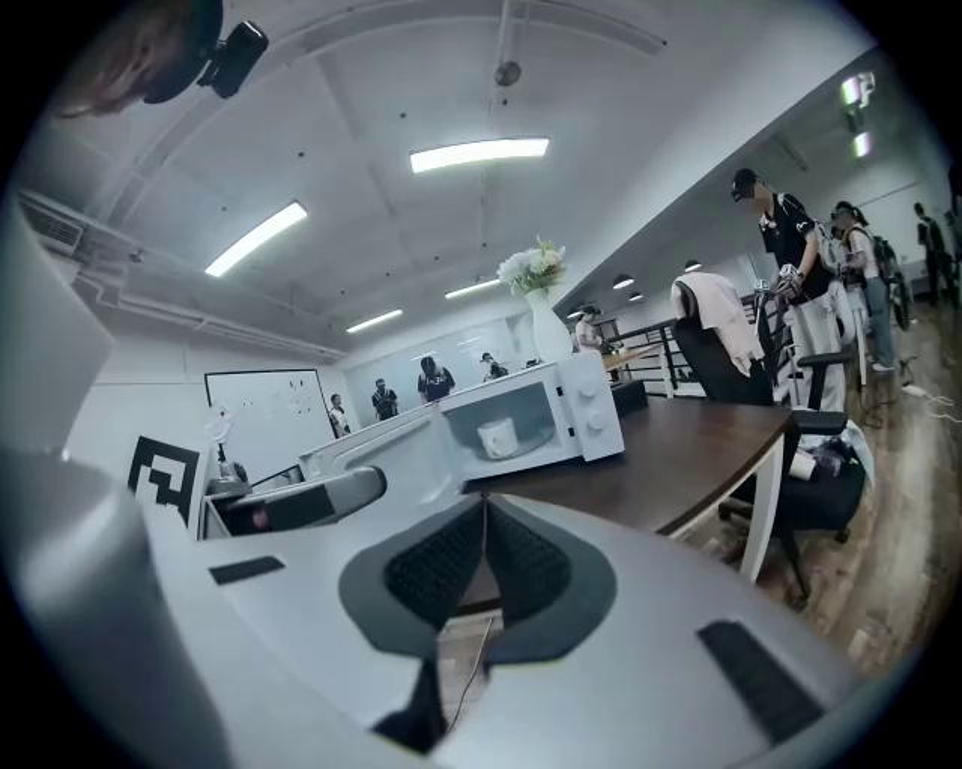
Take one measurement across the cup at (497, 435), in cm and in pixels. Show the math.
Real size: about 10.1 cm
Endpoints: (494, 422), (503, 457)
Size in pixels = sqrt((503 - 494)^2 + (457 - 422)^2) = 36 px
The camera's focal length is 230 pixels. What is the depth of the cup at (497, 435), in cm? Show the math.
Depth = focal length * real size / size in pixels = 230 * 10.1 / 36 = 64.5 cm
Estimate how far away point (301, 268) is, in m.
3.001
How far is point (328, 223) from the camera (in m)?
2.428
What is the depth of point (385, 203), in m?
2.552
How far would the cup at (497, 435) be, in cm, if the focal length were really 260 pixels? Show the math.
Depth = focal length * real size / size in pixels = 260 * 10.1 / 36 = 72.9 cm
